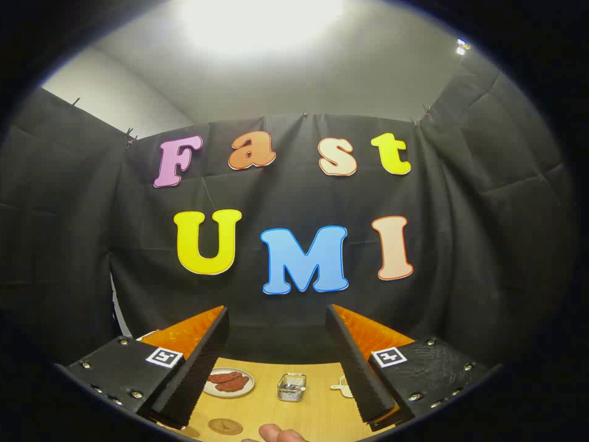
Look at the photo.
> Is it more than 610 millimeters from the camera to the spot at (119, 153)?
yes
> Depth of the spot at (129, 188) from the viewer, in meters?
approx. 0.849 meters
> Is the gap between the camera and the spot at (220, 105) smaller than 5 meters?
yes
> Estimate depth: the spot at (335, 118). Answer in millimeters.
approx. 915 millimeters
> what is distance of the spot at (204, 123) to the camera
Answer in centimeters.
approx. 93.7 centimeters
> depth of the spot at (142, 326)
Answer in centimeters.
approx. 67.7 centimeters
